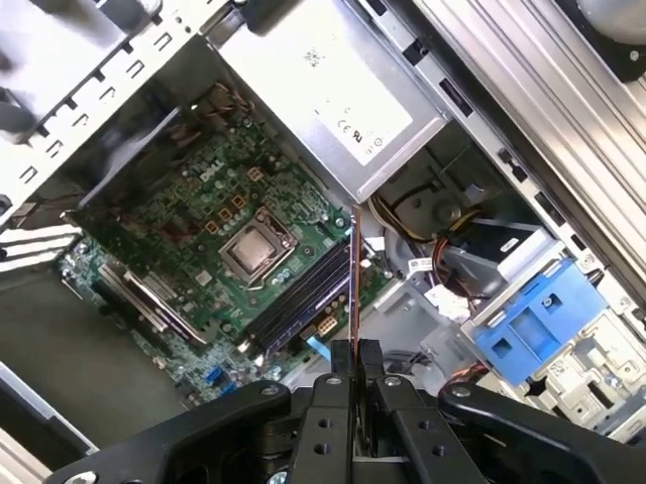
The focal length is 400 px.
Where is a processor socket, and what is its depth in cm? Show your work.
Location: (263, 242)
Edge pixels: (233, 272), (282, 224)
Size in pixels = sqrt((282 - 233)^2 + (272 - 224)^2) = 69 px
Real size ≈ 6.9 cm
Distance = focal length * real size / size in pixels = 400 * 6.9 / 69 = 40.0 cm
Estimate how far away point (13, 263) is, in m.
0.330
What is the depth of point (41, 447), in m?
0.253
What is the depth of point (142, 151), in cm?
25.6
